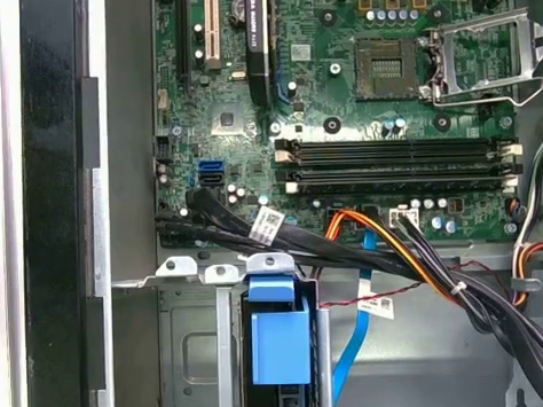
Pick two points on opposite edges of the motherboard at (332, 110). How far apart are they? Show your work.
Physical size ≈ 24.6 cm
Opposite edges: (155, 110), (513, 110)
Apparent size = 513 − 155 = 358 px
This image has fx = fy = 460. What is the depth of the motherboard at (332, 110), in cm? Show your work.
Depth = focal length × physical size / apparent size = 460 × 24.6 / 358 = 31.6 cm
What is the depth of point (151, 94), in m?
0.311
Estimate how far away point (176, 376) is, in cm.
32.3
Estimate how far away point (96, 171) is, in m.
0.159
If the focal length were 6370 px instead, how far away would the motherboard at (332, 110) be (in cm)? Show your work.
Depth = focal length × physical size / apparent size = 6370 × 24.6 / 358 = 437.7 cm
